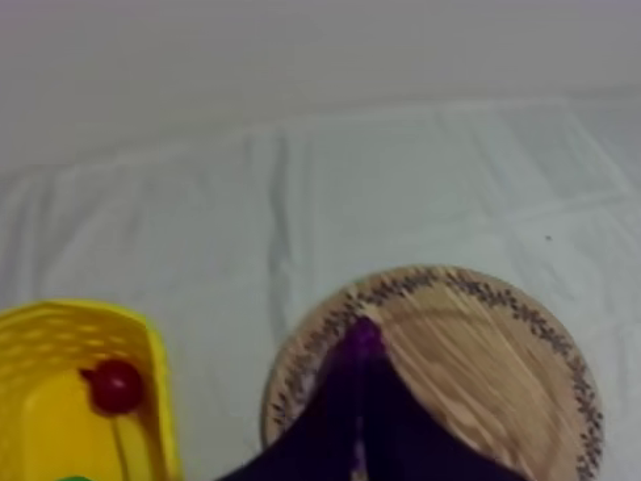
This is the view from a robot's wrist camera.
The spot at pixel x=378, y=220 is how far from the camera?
57 centimeters
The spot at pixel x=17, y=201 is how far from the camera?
58 centimeters
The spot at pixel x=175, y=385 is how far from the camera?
45 centimeters
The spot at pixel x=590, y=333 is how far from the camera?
48 centimeters
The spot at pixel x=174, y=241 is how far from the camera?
55 centimeters
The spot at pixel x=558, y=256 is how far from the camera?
54 centimeters
